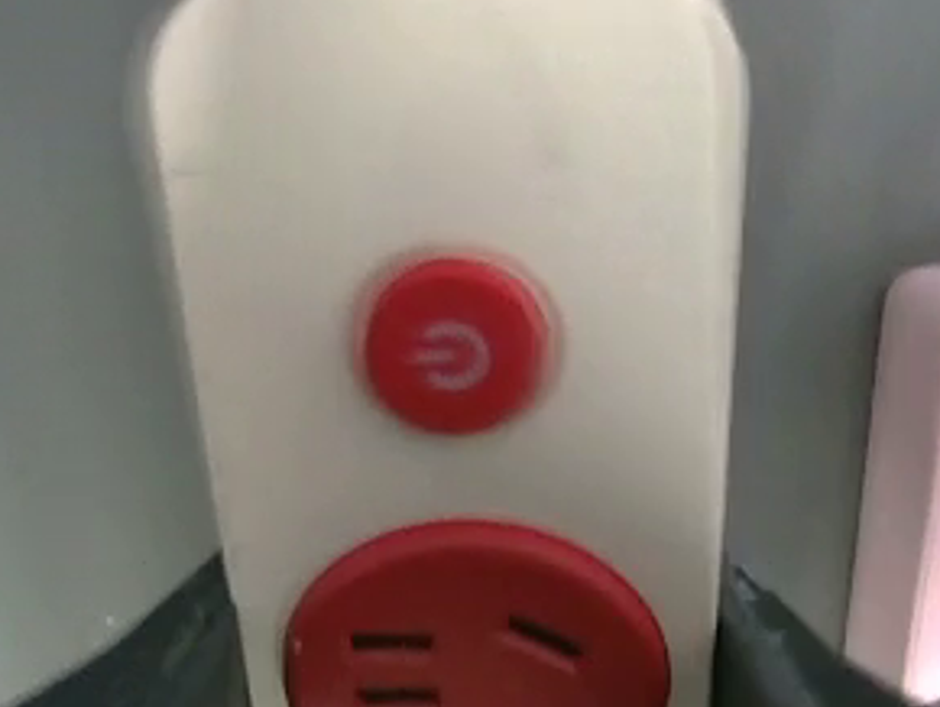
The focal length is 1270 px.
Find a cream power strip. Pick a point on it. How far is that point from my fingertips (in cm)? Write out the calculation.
Where the fingertips would meet: pixel (481, 574), depth ≈ 14.9 cm
Cream power strip: pixel (452, 157), depth ≈ 9.0 cm
Forward = object depth - fingertip depth = 9.0 - 14.9 = -5.9 cm
Right of the fingertips ≈ -0.2 cm
Down from the fingertips ≈ -3.7 cm
Total distance = sqrt(forward^2 + right^2 + down^2) = sqrt((-5.9)^2 + (-0.2)^2 + (-3.7)^2) = 7.0 cm
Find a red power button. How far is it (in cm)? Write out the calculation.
Pixel: (452, 329)
Edges: (364, 345), (546, 345)
Span in the image = 546 - 364 = 182 px
Actual span ≈ 1.4 cm
Distance = focal length * actual span / span in the image = 1270 * 1.4 / 182 = 9.8 cm
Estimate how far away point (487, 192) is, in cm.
9.1
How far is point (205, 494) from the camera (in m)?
0.20
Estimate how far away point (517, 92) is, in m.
0.09
